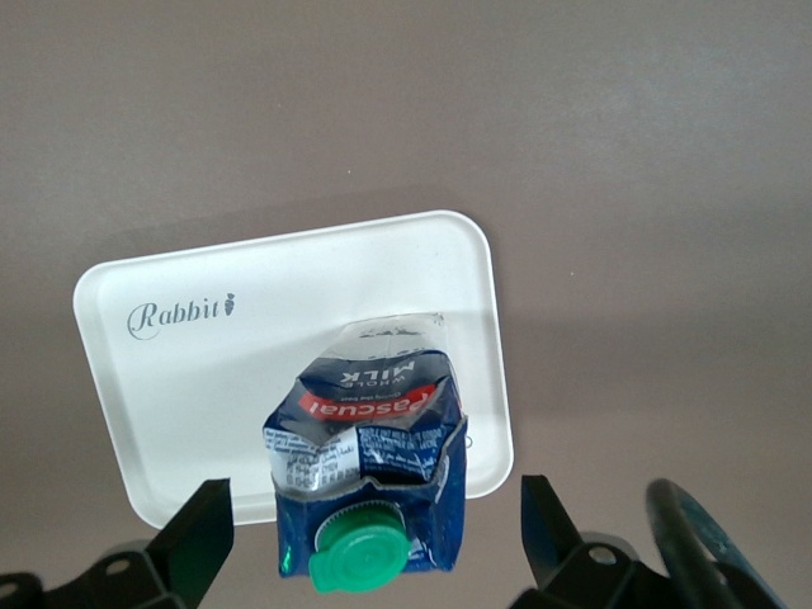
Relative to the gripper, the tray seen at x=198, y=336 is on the left.
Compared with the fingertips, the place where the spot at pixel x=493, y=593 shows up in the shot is lower.
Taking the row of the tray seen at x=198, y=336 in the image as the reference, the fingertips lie below it.
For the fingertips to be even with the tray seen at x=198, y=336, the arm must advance 20 centimetres.
